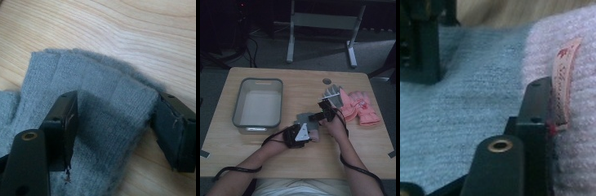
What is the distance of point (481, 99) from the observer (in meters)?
0.132

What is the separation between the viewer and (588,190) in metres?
0.078

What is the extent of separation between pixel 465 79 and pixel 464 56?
23 millimetres

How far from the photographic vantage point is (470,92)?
13.5 cm

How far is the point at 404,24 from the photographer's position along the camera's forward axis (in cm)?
12.5

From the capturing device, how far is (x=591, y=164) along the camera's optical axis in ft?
0.257

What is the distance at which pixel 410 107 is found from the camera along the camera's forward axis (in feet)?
0.500

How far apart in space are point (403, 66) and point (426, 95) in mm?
21

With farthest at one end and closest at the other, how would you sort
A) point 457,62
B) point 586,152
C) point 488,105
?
point 457,62 → point 488,105 → point 586,152

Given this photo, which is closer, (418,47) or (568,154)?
(568,154)

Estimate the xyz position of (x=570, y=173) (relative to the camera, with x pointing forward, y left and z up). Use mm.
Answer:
(82, -22, -23)

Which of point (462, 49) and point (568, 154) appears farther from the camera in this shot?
point (462, 49)

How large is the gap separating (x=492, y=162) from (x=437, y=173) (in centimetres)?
6.4

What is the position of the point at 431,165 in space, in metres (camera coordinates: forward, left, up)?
(0.127, 0.027, -0.028)

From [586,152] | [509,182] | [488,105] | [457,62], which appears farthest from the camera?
[457,62]

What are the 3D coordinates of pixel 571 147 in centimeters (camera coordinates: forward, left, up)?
(8.4, -2.3, -1.5)

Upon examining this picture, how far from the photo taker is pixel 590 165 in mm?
79

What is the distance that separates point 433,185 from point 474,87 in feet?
0.146

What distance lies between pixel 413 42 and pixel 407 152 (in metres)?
0.049

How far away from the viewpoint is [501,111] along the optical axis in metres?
0.126

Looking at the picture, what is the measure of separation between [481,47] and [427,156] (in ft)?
0.198

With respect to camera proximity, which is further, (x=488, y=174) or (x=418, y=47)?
(x=418, y=47)

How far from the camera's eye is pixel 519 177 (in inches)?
2.41
